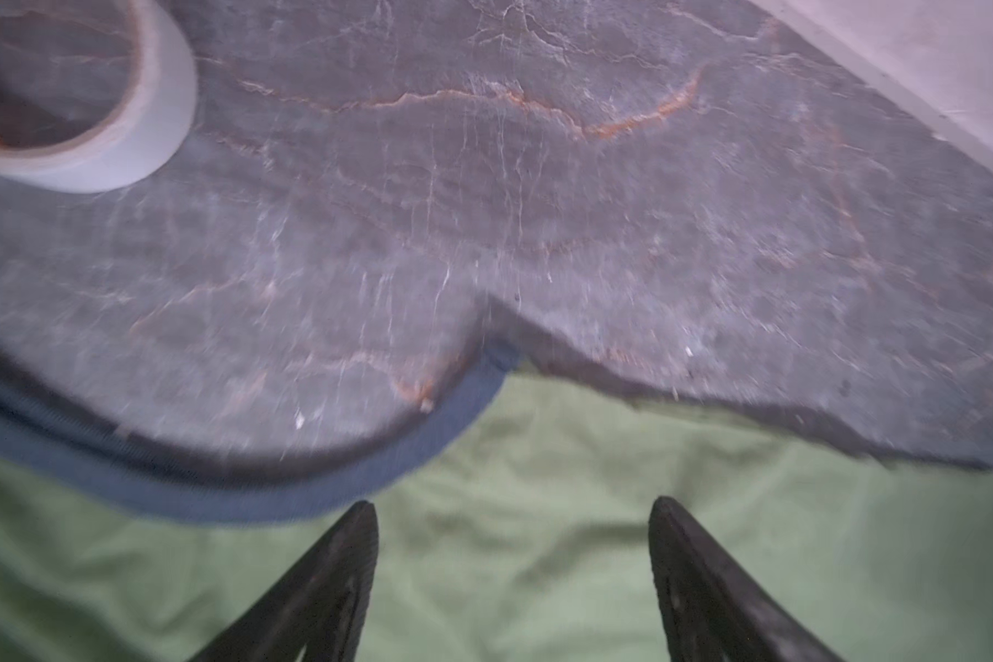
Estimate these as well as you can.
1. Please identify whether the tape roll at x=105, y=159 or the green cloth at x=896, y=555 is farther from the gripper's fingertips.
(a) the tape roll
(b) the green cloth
b
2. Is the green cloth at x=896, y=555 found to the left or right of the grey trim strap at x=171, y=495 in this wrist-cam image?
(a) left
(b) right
b
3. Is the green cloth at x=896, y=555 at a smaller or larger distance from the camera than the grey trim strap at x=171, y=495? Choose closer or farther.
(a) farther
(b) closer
a
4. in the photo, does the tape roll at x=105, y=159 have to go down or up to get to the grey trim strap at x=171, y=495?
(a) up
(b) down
b
